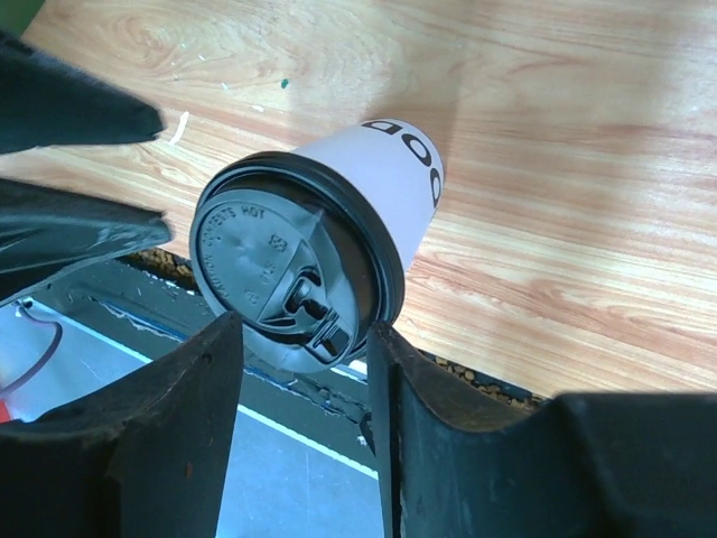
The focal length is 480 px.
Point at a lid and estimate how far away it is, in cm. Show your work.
Pixel: (266, 257)
Opposite edges: (243, 189), (304, 370)
Span in pixels = sqrt((304 - 243)^2 + (370 - 189)^2) = 191 px
Physical span ≈ 7.0 cm
Depth = focal length * physical span / span in pixels = 480 * 7.0 / 191 = 17.6 cm
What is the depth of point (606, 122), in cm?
20.5
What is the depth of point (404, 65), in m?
0.234
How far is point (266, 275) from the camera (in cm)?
17.1
